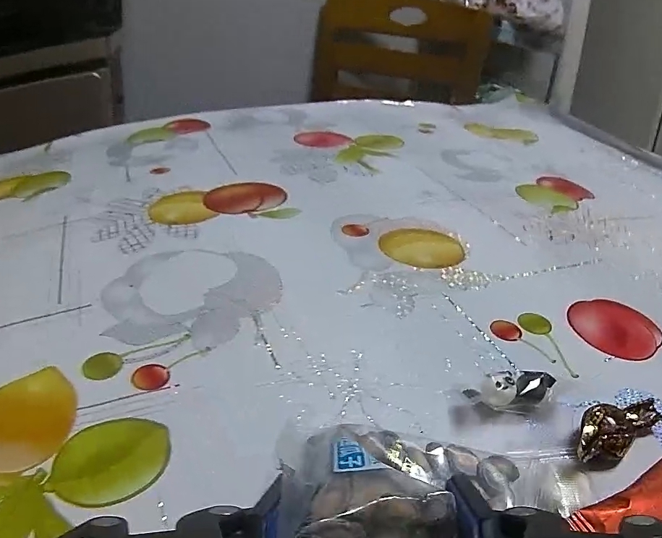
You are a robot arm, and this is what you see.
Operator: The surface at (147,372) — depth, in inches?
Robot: 9.0 inches
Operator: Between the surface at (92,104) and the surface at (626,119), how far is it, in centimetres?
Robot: 236.4 centimetres
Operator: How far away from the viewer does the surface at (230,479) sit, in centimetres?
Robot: 18.0 centimetres
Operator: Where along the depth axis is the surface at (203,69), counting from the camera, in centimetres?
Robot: 131.4 centimetres
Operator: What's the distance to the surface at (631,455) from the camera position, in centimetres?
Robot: 19.1 centimetres
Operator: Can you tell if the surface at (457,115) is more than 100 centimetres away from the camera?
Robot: nope
